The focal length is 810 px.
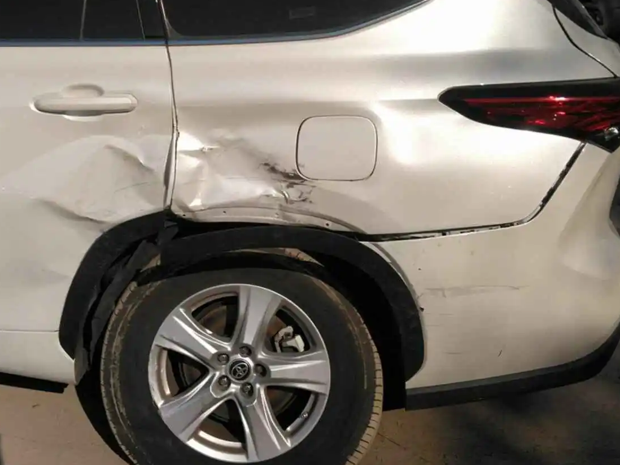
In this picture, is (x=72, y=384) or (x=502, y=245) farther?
(x=72, y=384)

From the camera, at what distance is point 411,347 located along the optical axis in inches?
94.6

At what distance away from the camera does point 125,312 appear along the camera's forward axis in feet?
7.81

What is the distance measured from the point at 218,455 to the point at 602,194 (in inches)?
54.7

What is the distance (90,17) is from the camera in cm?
227

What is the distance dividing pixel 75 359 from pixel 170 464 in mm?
442

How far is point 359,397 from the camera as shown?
2448 mm

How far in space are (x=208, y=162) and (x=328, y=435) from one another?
35.8 inches

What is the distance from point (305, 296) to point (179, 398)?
523 mm

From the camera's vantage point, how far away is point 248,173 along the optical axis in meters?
2.22

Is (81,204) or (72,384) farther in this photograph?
(72,384)

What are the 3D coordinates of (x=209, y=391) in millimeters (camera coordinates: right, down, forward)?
(-309, 484, 2472)

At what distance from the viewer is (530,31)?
7.46 feet

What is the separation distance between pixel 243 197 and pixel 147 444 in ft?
2.82

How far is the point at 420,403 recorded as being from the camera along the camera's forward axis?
2482 mm

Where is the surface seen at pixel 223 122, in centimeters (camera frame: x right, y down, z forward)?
(-24, -30, 219)

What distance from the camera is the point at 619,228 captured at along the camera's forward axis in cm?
481

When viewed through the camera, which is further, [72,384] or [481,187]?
[72,384]

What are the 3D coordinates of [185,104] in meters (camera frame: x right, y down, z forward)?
(-0.34, -0.35, 2.19)

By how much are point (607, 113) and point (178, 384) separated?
5.01ft

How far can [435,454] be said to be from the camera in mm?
2864
